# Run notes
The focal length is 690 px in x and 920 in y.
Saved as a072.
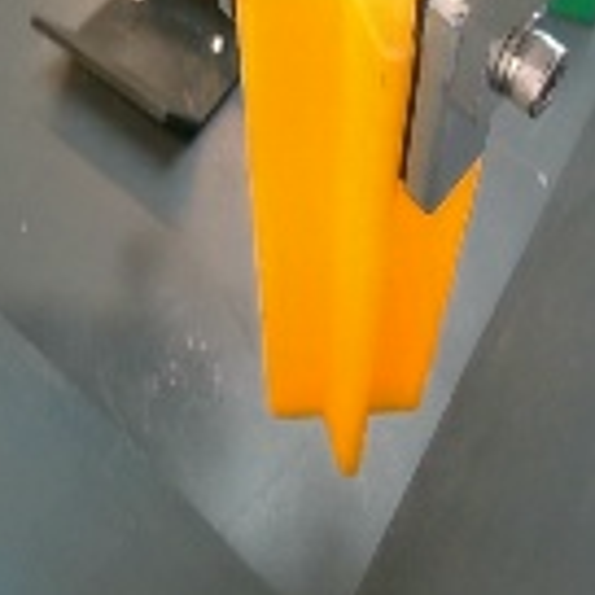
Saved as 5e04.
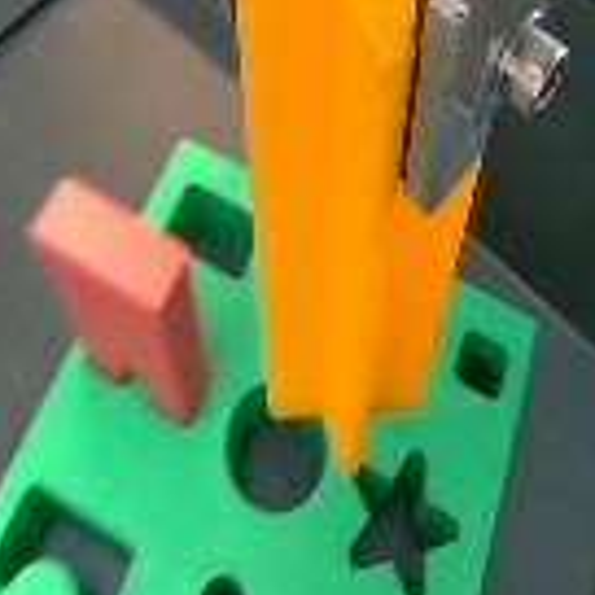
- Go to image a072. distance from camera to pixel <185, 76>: 18.0in.
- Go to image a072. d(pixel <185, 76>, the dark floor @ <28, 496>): 9.6in.
